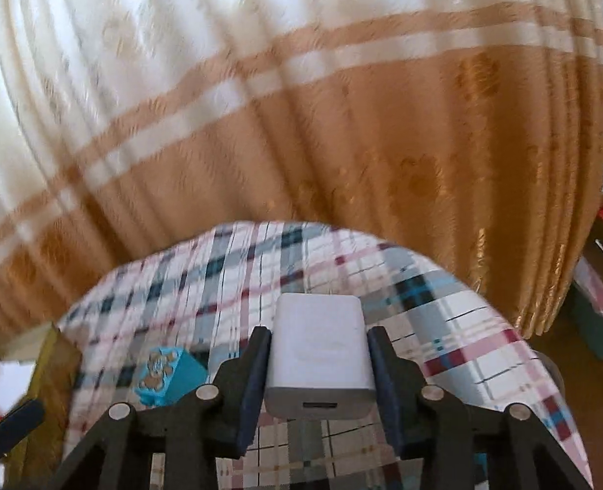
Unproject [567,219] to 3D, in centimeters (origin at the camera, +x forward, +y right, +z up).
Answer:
(39.3, 48.6, 5.3)

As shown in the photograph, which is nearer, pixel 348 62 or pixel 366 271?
pixel 366 271

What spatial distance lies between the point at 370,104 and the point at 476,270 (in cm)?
42.6

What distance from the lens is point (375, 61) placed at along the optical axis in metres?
0.349

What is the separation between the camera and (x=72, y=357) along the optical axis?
0.241 m

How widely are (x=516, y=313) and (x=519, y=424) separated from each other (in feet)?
2.094

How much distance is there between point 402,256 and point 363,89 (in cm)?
28.4

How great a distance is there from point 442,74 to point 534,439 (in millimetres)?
431

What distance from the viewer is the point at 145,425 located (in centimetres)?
6.3

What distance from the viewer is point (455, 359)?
0.440 ft

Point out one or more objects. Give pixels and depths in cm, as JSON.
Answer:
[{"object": "white charger block", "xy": [319, 356], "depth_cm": 10.1}, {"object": "plaid cloth", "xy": [456, 326], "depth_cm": 14.9}]

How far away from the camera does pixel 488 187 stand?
0.473 meters

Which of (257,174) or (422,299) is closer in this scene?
(422,299)

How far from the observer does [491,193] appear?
1.563 feet

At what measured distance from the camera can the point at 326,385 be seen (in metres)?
0.091

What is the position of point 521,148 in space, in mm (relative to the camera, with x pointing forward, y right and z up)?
(367, 345, 157)

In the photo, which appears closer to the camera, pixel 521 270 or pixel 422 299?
pixel 422 299

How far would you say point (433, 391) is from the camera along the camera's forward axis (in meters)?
0.073
